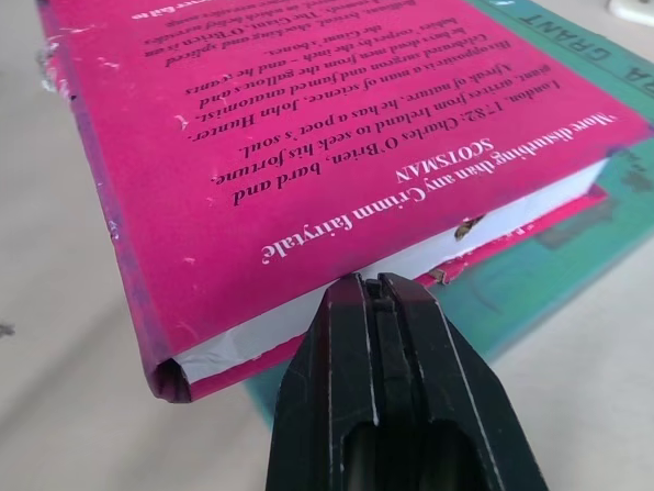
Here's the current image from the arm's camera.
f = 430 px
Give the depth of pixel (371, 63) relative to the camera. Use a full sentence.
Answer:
Pixel (371, 63) appears at a camera distance of 14.4 centimetres.
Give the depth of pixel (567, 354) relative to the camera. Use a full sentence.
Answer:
Pixel (567, 354) appears at a camera distance of 14.9 centimetres.
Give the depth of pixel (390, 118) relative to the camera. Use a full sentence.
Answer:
Pixel (390, 118) appears at a camera distance of 12.9 centimetres.
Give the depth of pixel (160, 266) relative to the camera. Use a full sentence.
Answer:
Pixel (160, 266) appears at a camera distance of 9.9 centimetres.
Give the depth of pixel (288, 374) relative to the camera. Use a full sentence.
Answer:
Pixel (288, 374) appears at a camera distance of 6.7 centimetres.
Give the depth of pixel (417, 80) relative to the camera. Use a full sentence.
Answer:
Pixel (417, 80) appears at a camera distance of 14.1 centimetres.
